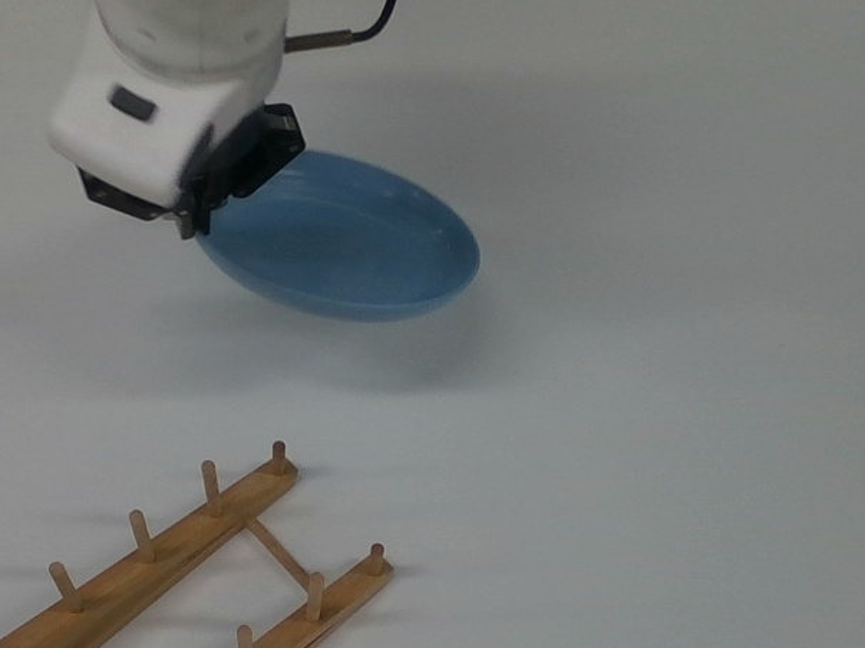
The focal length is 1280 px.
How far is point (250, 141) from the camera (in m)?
0.663
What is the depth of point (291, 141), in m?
0.720
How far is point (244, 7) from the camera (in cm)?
53.4
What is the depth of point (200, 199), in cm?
76.1
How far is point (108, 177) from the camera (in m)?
0.581
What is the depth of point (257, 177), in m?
0.741
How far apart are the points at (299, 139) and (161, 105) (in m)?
0.157
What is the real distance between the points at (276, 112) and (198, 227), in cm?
9.5
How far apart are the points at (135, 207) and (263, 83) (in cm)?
15.1
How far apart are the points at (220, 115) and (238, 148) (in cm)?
7.1
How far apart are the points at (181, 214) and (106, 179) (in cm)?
16.7
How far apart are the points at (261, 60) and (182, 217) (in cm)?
19.9
